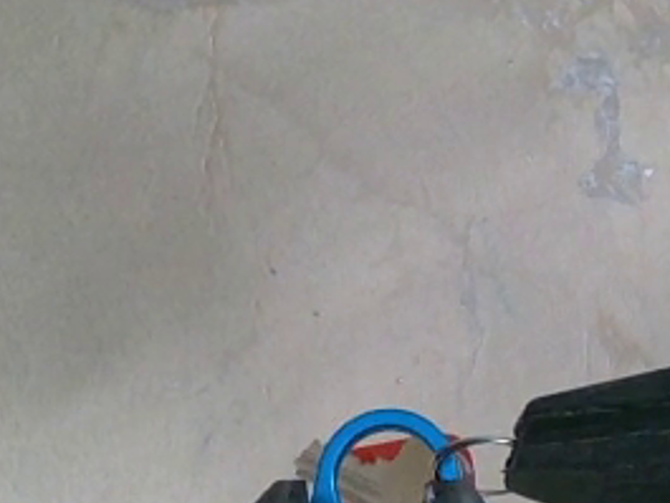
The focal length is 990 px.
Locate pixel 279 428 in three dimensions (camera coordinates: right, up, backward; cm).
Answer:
(-1.5, -5.0, -27.7)

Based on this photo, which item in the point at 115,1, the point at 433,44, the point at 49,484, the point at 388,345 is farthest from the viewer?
the point at 433,44

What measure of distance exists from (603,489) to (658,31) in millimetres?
285

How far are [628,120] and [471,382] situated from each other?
0.403ft

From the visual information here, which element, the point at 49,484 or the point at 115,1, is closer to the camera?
the point at 49,484

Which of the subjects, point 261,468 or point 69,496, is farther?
point 261,468

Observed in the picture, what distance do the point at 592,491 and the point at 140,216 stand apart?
0.538 feet

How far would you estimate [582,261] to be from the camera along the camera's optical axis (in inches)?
13.46

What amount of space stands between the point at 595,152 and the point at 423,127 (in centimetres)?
7.5

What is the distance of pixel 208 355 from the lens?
27.1cm

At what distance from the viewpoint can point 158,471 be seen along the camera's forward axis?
25.9cm

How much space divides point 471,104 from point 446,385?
0.093 meters

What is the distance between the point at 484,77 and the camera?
0.331 metres

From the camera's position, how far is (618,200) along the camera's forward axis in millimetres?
354

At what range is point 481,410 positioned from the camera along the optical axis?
312 millimetres

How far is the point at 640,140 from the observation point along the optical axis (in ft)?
1.193

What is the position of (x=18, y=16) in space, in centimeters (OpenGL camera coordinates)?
(-7.8, 5.8, -26.0)

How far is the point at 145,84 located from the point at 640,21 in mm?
199

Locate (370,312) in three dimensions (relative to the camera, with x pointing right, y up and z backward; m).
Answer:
(0.011, -0.019, -0.297)

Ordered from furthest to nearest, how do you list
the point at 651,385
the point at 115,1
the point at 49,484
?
the point at 115,1, the point at 49,484, the point at 651,385

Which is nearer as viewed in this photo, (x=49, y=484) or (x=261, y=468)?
(x=49, y=484)

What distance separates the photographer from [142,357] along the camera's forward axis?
0.262 metres

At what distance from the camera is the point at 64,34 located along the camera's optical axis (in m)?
0.264
